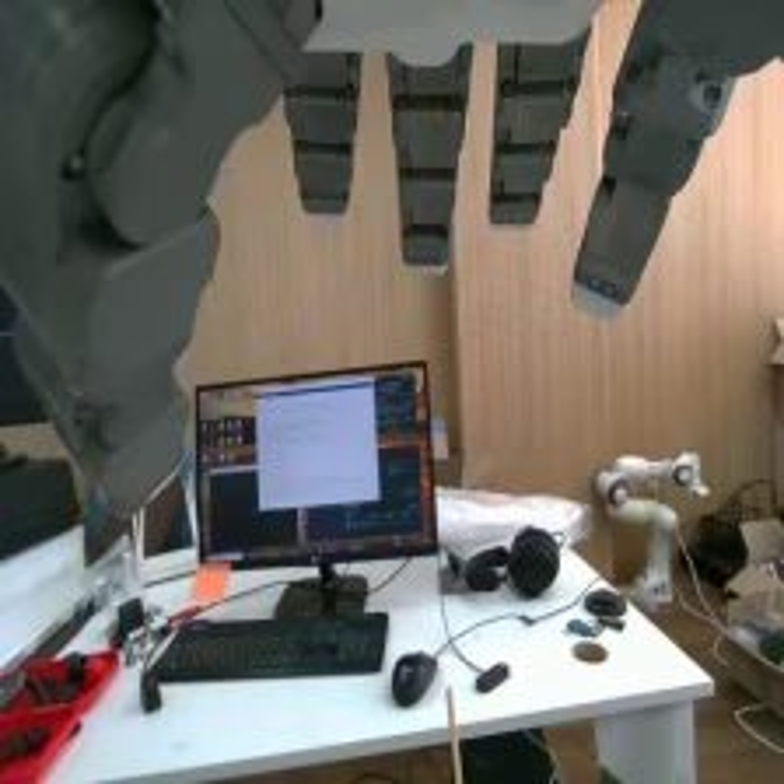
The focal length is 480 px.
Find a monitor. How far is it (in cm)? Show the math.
Pixel: (316, 463)
Edges: (201, 498), (432, 485)
Size in the image = √((432 − 201)² + (498 − 485)²) = 231 px
Physical size ≈ 52.1 cm
Depth = focal length × physical size ÷ size in the image = 480 × 52.1 ÷ 231 = 108.3 cm
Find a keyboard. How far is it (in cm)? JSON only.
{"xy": [271, 645], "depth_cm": 91.1}
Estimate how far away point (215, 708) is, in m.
0.786
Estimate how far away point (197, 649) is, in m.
0.925
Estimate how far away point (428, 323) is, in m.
2.736
